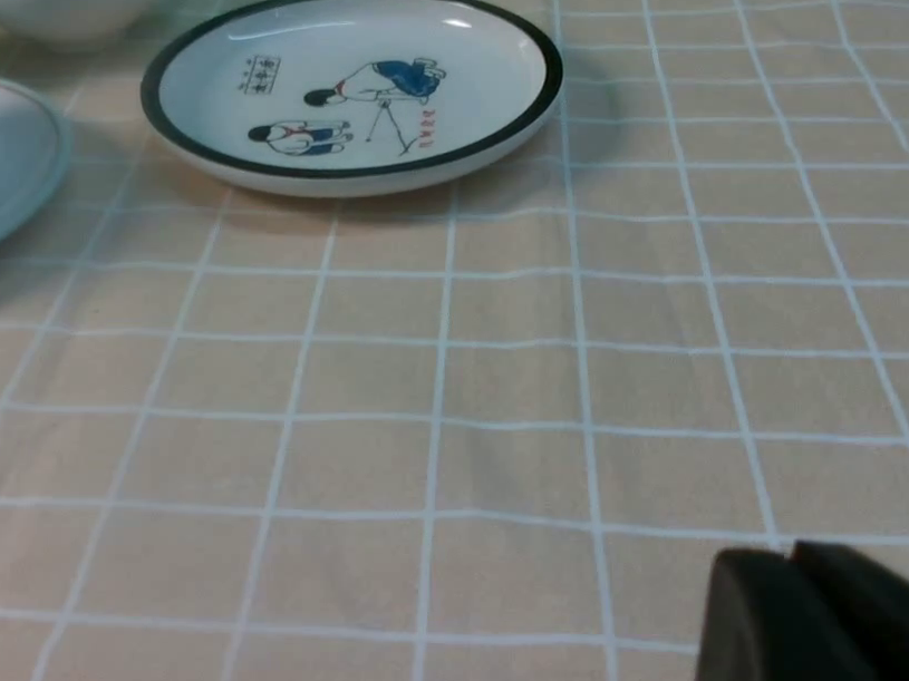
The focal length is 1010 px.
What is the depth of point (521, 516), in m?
0.295
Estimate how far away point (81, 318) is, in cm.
37.1
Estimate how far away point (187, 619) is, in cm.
27.3
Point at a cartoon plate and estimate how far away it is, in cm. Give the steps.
Location: (344, 93)
Edges: (143, 103), (561, 81)
Apparent span = √((561 - 143)² + (103 - 81)²) = 419 px
Actual span ≈ 18.4 cm
Distance = focal length · actual span / apparent span = 1010 · 18.4 / 419 = 44.4 cm
